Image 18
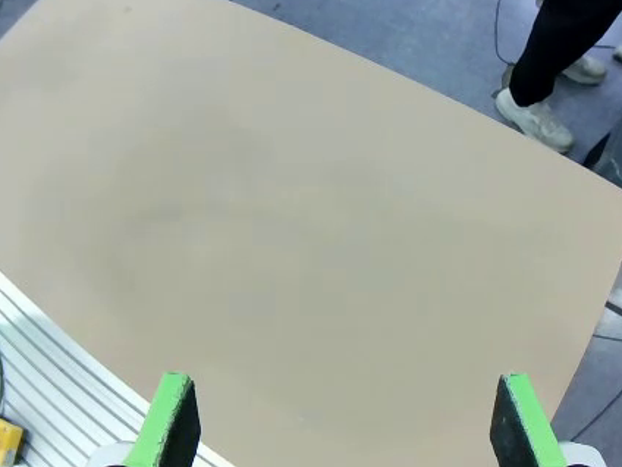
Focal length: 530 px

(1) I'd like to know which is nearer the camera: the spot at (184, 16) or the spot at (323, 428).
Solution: the spot at (323, 428)
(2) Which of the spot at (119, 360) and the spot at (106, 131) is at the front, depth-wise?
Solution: the spot at (119, 360)
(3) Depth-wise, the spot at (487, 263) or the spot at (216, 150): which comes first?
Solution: the spot at (487, 263)
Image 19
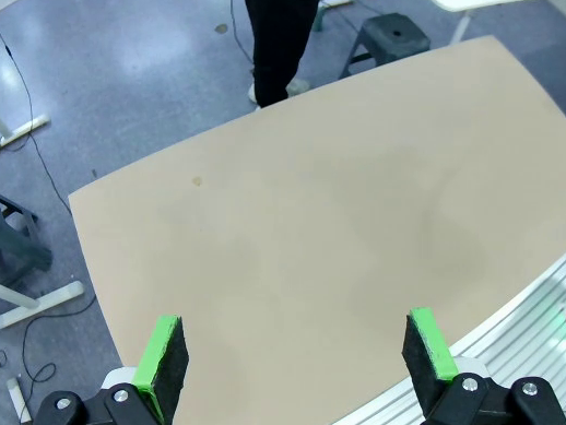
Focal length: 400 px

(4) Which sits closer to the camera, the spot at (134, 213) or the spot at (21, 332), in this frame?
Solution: the spot at (134, 213)
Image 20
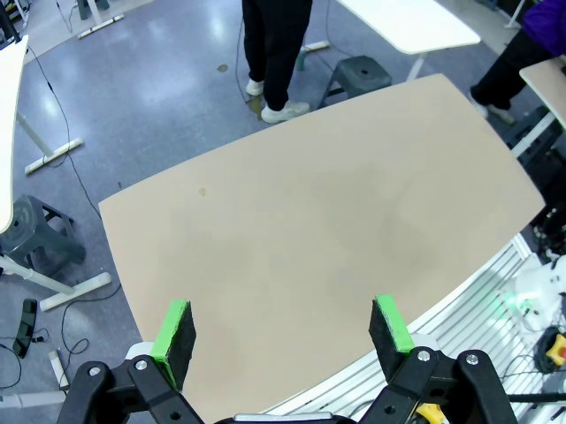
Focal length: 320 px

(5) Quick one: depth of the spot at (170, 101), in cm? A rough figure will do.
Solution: 201 centimetres
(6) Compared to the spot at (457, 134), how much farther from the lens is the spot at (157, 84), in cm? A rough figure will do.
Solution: 120 centimetres
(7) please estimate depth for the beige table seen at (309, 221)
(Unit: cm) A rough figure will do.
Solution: 73 centimetres
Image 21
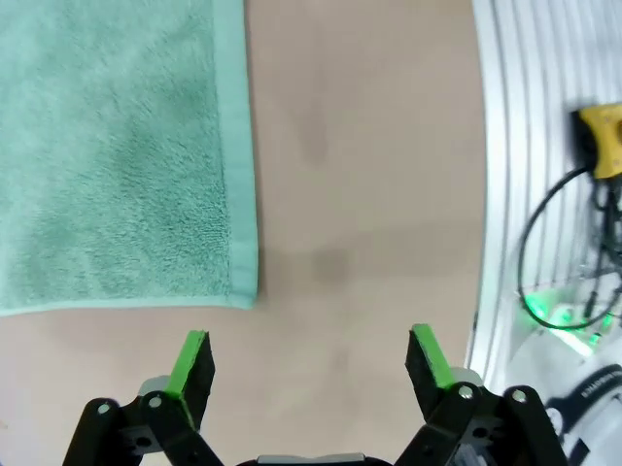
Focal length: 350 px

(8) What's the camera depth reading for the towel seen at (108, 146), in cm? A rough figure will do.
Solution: 18 centimetres
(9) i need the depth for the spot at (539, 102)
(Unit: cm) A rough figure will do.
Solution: 31 centimetres
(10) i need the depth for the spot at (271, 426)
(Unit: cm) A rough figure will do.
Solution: 25 centimetres
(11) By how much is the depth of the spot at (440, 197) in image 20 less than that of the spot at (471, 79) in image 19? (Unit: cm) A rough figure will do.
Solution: 12 centimetres
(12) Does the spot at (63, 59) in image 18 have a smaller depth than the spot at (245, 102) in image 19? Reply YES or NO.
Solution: YES
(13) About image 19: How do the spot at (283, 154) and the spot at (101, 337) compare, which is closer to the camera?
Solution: the spot at (283, 154)
